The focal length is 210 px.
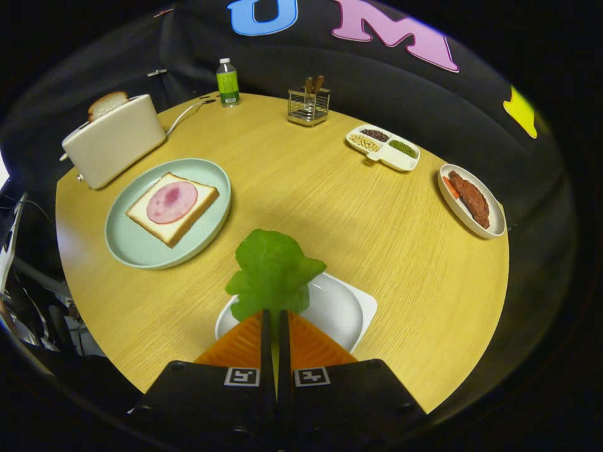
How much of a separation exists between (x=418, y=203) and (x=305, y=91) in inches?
13.38

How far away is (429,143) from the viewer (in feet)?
1.529

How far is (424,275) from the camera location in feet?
0.756

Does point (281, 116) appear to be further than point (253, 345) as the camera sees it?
Yes

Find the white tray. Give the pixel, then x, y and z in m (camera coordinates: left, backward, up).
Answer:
(354, 307), at (-0.056, -0.188, -0.093)

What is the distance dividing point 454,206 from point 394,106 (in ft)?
1.221

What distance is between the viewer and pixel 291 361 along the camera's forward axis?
7.8 centimetres

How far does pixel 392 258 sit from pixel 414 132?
0.471 meters

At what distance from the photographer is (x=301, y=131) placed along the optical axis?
42.5 cm

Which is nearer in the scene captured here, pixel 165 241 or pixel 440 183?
pixel 165 241

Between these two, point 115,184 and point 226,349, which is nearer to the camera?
point 226,349

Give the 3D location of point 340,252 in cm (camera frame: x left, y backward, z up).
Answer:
(-4.8, -24.7, -3.6)

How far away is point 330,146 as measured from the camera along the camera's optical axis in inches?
15.41

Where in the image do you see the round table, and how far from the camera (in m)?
(310, 207), 0.288 m

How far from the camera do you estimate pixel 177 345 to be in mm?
155

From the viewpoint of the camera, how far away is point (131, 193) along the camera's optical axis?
24.9cm

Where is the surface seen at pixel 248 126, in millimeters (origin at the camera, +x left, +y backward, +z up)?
(120, -431, 277)

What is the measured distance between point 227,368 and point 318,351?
48mm

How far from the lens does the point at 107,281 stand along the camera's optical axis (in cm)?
18.0

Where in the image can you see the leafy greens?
(272, 271)
